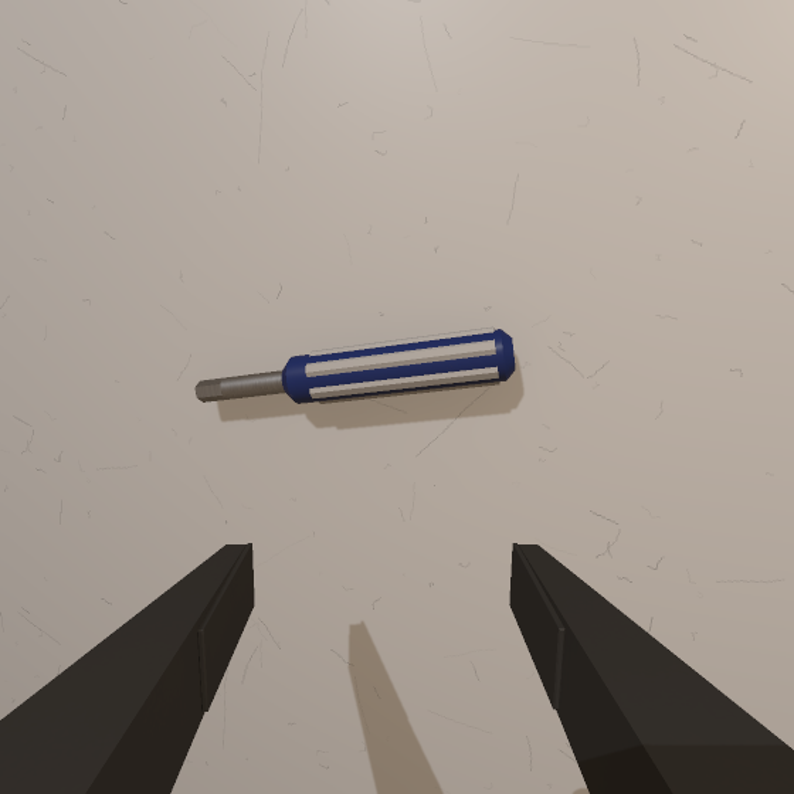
Estimate the camera's range to the screwdriver. 155 mm.
From fingertips to the spot at <437, 292>, what's the distance? 87 mm.
would 50 mm of forward travel leave the gripper short of the spot at <33, 482> Yes.
Where does the spot at <33, 482> sit, left or right, with respect to the gripper? Left.
